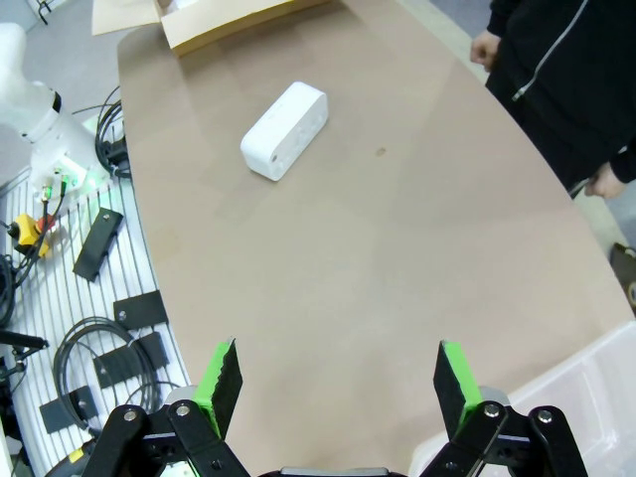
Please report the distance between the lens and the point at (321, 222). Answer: 46.7 centimeters.
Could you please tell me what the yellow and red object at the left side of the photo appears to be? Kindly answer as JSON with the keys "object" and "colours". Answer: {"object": "what looks like an emergency stop button", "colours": ["yellow", "red"]}
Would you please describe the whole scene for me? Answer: The view looks down on a tan tabletop with a white, rounded block-shaped object on it, and a black gripper with green-edged fingers reaches in from the bottom. On the left is a ribbed metallic surface with black cables, dark plates and part of a white robot arm. A person in dark clothing stands at the upper right, and a translucent plastic container sits at the lower right.
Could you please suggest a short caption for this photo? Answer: Robot gripper above a tan worktable
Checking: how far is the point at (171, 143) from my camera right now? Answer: 53.3 centimeters.
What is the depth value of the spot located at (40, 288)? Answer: 61.8 centimeters.
